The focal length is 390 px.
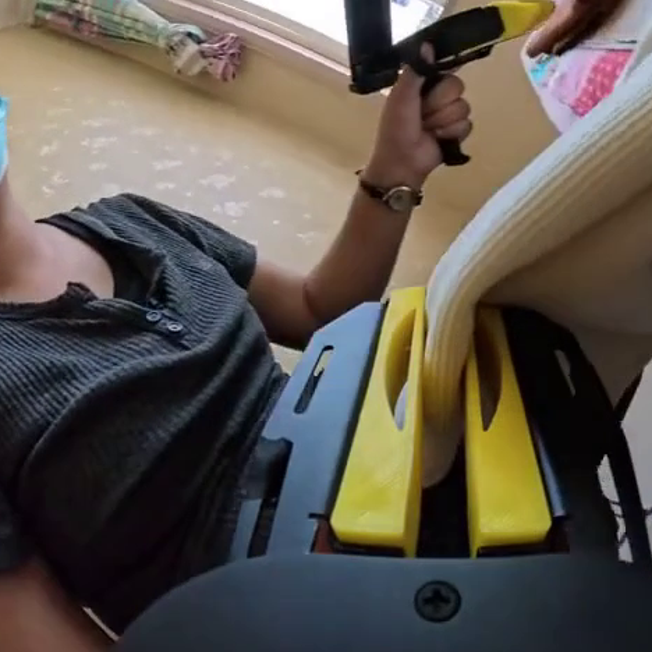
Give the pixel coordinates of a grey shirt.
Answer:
[74,371]

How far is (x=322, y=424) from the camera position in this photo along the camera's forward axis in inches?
3.18

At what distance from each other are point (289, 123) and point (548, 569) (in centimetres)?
174.3

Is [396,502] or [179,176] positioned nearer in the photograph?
[396,502]

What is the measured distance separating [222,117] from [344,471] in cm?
162.2

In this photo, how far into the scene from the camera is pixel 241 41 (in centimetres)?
134.6

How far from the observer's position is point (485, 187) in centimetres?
144.9

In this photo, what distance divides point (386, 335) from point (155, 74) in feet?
6.294

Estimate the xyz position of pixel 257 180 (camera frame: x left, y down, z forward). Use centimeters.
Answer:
(23.6, -45.5, 121.5)

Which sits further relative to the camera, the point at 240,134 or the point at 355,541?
the point at 240,134

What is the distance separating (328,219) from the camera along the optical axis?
1197 mm

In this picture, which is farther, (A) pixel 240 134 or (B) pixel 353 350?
(A) pixel 240 134

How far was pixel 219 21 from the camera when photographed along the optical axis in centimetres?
132.5

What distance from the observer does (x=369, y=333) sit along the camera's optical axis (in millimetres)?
100

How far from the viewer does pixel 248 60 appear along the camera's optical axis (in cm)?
140.3

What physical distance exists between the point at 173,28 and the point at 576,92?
1599 mm

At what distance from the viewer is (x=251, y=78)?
1.451 m

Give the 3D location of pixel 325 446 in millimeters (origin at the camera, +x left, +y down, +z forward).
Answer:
(1, 24, 76)
